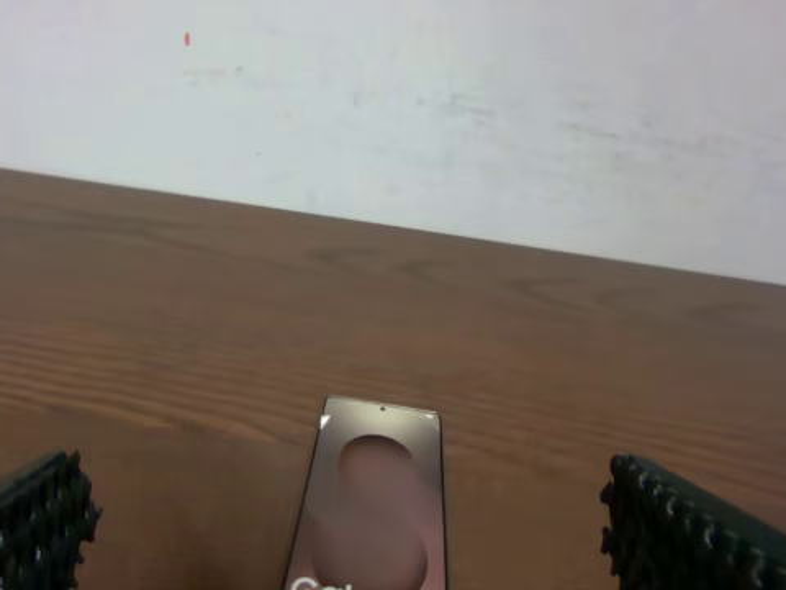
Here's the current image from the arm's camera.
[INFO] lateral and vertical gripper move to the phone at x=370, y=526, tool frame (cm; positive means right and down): (0.7, 15.5)
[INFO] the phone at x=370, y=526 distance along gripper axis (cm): 12.3
